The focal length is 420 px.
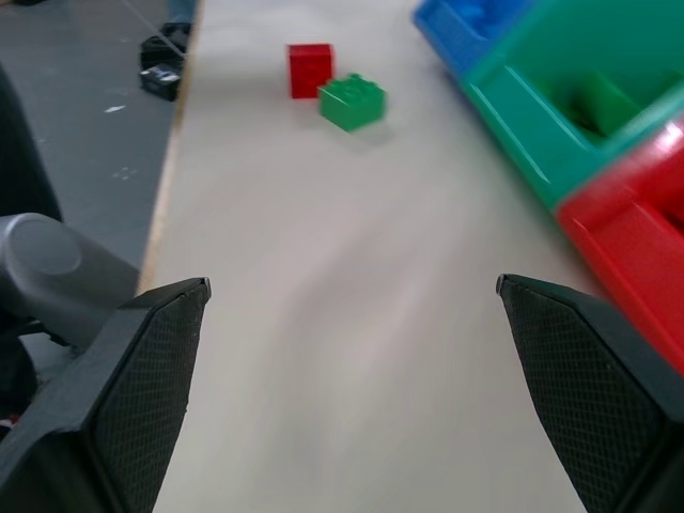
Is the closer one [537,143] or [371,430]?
[371,430]

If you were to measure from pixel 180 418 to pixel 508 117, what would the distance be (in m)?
0.213

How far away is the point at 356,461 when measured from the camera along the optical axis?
0.135m

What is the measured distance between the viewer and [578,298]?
7.8 cm

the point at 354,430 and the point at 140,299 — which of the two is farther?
the point at 354,430

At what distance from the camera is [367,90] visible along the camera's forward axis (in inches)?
10.69

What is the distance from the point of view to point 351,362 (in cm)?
16.1

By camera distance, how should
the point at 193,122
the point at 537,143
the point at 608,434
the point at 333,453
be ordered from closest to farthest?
the point at 608,434
the point at 333,453
the point at 537,143
the point at 193,122

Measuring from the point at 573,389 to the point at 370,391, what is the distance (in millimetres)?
88

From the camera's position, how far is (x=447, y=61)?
0.279m

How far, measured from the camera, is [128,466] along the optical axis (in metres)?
0.060

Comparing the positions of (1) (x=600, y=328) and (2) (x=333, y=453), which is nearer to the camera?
(1) (x=600, y=328)

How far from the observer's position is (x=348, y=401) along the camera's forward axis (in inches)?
5.90

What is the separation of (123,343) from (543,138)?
199 millimetres

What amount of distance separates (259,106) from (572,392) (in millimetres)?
278

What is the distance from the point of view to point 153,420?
6.8 centimetres

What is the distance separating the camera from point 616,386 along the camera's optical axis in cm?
6.3

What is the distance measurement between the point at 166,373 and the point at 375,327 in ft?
0.353

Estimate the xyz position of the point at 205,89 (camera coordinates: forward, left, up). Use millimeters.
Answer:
(316, 99, 125)

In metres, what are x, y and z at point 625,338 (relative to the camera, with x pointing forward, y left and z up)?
(0.067, -0.047, -0.013)

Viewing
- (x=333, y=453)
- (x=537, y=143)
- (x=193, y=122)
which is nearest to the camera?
(x=333, y=453)

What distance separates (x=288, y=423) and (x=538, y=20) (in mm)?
239

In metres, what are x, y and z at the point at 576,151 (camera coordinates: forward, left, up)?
(0.180, -0.103, 0.045)
